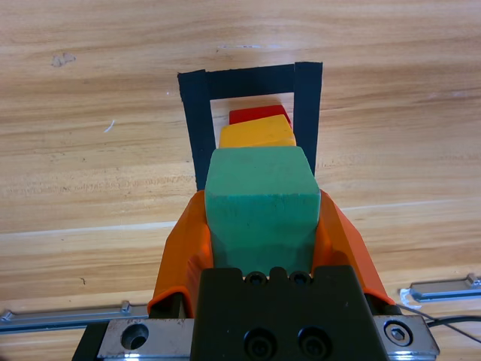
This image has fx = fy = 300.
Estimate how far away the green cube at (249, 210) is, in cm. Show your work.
Physical size ≈ 4.1 cm
Opposite edges: (206, 212), (320, 209)
Size in the image = √((320 − 206)² + (212 − 209)²) = 114 px
Distance = focal length × physical size / size in the image = 300 × 4.1 / 114 = 10.8 cm
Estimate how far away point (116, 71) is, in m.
0.206
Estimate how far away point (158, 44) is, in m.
0.198
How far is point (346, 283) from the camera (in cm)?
7.5
